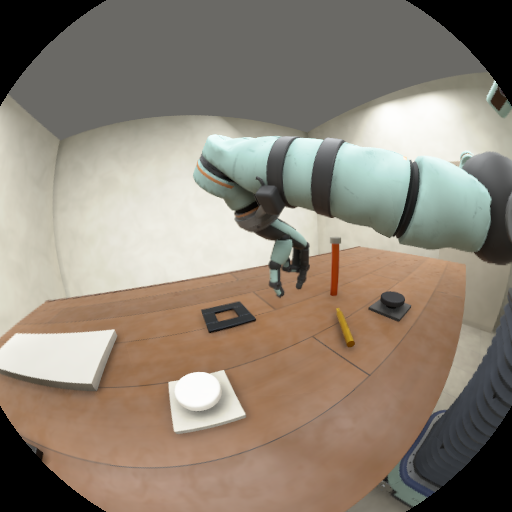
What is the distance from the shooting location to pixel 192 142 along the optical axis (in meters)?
2.368

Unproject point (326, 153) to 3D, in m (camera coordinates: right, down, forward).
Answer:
(0.050, -0.073, 0.106)

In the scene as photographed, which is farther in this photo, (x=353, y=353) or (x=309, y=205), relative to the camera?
(x=353, y=353)

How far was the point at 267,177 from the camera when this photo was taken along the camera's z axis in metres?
0.139

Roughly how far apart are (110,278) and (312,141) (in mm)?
3115

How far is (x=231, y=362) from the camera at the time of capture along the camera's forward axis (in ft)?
0.843

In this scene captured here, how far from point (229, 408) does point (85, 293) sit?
332.3 centimetres

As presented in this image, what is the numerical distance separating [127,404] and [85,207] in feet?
10.229

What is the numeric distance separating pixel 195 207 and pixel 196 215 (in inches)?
4.99

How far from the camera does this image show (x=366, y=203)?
0.101m

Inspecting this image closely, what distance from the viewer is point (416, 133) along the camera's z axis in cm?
128.8

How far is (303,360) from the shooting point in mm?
247

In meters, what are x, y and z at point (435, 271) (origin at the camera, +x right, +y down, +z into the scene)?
(0.777, 0.067, 0.492)

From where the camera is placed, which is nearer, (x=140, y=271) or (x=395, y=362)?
(x=395, y=362)

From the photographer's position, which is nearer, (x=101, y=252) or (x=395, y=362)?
(x=395, y=362)

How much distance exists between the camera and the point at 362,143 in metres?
2.165

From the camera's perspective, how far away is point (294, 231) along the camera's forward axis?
0.250m

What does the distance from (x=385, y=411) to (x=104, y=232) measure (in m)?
3.157

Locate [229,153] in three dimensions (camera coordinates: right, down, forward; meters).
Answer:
(-0.026, -0.101, 0.155)

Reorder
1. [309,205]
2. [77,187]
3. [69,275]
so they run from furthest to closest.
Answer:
1. [69,275]
2. [77,187]
3. [309,205]

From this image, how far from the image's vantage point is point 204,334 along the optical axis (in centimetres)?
34.0

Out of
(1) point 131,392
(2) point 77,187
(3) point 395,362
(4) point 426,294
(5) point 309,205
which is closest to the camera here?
(5) point 309,205

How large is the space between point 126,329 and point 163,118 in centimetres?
324.6
